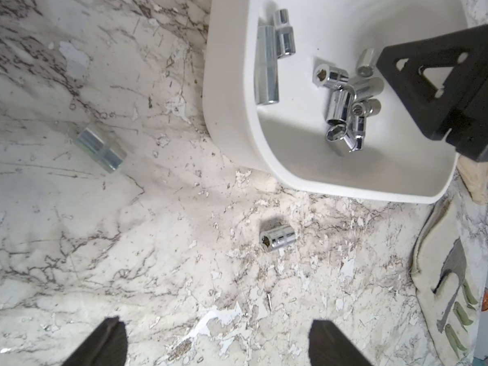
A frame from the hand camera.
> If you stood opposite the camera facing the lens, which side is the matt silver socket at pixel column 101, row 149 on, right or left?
right
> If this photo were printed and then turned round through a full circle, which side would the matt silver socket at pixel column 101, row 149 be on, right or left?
left
